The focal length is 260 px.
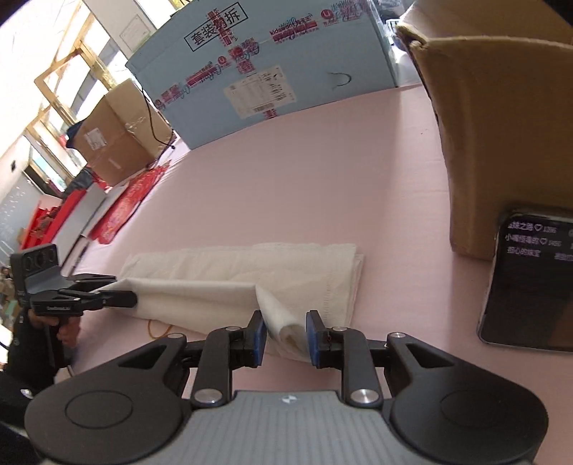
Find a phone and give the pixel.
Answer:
[530,283]

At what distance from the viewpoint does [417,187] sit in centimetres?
20.1

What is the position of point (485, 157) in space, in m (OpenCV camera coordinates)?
(0.065, -0.032, 0.066)

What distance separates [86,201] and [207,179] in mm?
678

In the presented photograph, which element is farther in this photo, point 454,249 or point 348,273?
point 348,273

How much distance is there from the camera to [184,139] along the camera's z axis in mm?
559

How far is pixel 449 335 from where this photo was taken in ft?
0.412

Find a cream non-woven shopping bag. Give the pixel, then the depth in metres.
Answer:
(251, 265), 0.230 metres

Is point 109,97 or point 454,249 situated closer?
point 454,249

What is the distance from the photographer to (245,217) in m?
0.288

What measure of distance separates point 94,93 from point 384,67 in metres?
3.948

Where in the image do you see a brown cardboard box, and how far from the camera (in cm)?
[501,125], 5.3 cm

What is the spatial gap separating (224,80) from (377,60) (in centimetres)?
26.9

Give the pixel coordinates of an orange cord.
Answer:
(158, 329)

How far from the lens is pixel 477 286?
0.131 metres

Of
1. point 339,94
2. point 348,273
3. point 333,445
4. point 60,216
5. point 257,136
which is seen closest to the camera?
point 333,445

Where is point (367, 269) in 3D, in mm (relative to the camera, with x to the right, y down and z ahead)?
(55, 11, 179)

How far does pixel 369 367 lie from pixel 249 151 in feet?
1.284

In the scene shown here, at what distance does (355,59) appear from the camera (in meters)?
0.307

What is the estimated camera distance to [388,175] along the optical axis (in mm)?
226

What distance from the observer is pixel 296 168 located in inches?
11.96
